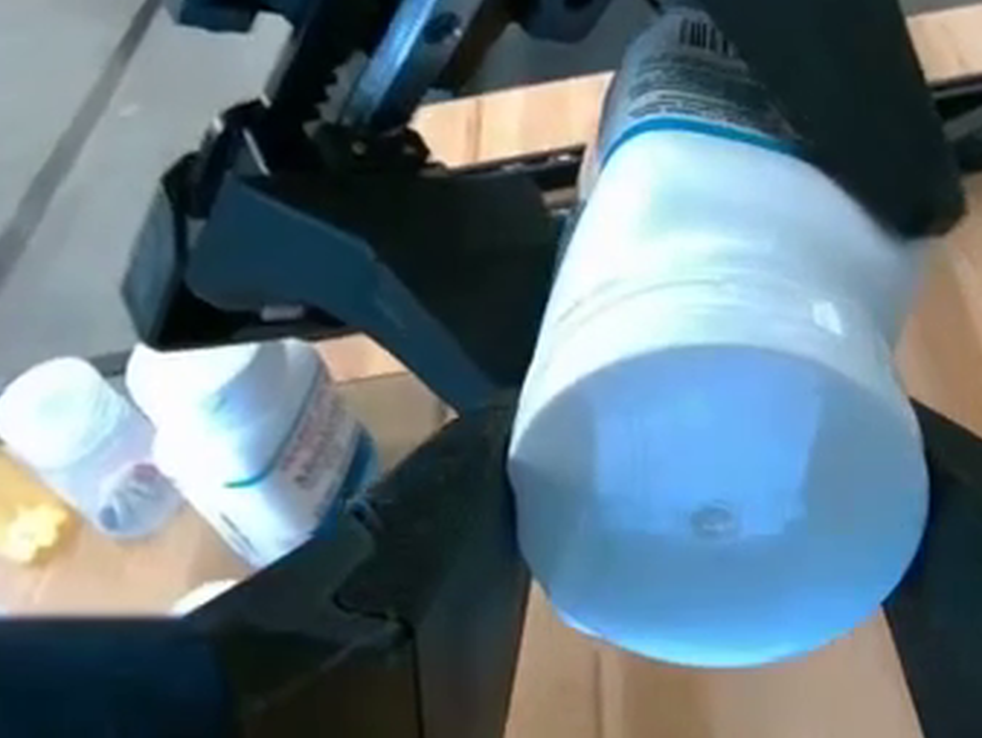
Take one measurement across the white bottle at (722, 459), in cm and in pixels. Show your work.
Actual size ≈ 5.6 cm
Edge pixels: (665, 661), (806, 166)
Size in the image = √((806 − 665)² + (661 − 166)²) = 515 px
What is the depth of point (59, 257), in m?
2.122
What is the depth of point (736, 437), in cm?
8.3
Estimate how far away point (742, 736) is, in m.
0.376
